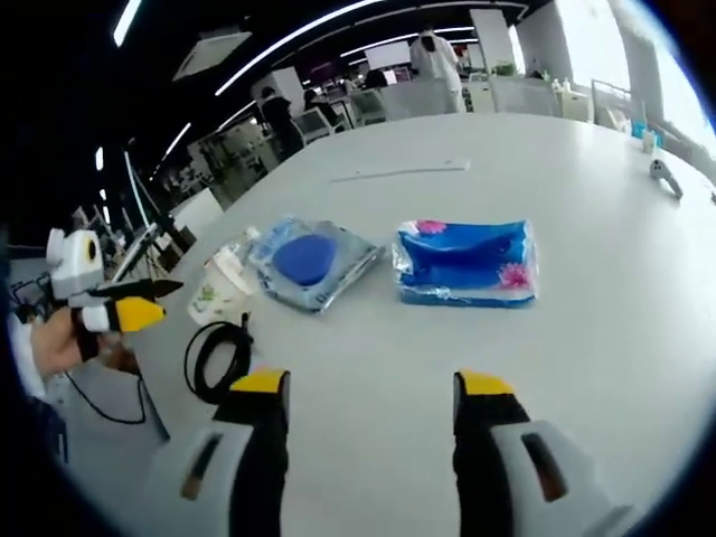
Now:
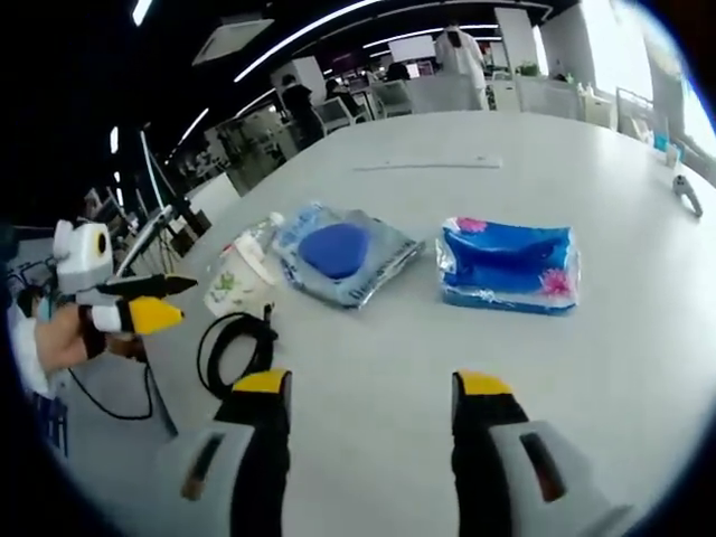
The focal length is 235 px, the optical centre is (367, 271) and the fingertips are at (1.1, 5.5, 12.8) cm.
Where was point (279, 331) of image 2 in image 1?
[255, 336]
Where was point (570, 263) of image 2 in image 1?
[527, 256]
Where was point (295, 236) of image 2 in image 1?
[270, 248]
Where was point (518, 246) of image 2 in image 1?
[472, 243]
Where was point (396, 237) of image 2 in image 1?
[360, 244]
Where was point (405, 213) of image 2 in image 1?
[371, 220]
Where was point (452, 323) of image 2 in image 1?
[411, 322]
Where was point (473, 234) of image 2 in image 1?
[432, 236]
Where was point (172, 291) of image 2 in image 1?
[160, 294]
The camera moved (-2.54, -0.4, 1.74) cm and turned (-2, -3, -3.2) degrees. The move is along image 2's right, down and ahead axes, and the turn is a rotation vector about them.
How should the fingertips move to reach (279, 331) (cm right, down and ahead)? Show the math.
In image 1: (255, 336)
Lens distortion: too large to triangulate
Estimated depth ≈ 23.7 cm
Right of the camera ≈ -9.6 cm
Down from the camera ≈ 6.5 cm
Offset = (right, down, depth) - fingertips = (-9.6, 6.5, 23.7) - (1.1, 5.5, 12.8) = (-10.7, 1.0, 10.9) cm
Between the fingers? no
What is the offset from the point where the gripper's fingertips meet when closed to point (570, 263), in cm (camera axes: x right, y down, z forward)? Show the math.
In image 1: (527, 256)
Lens distortion: too large to triangulate
Estimated depth ≈ 16.3 cm
Right of the camera ≈ 19.3 cm
Down from the camera ≈ -0.8 cm
Offset = (right, down, depth) - fingertips = (19.3, -0.8, 16.3) - (1.1, 5.5, 12.8) = (18.2, -6.3, 3.5) cm
Between the fingers? no
